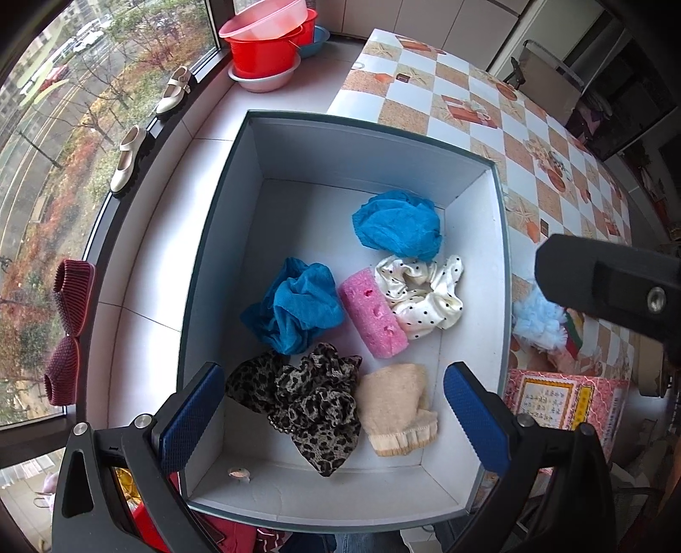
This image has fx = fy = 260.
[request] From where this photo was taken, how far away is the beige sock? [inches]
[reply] 7.3 inches.
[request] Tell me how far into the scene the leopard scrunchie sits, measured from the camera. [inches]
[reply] 6.9 inches.
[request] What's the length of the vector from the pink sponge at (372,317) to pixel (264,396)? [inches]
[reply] 3.9 inches.
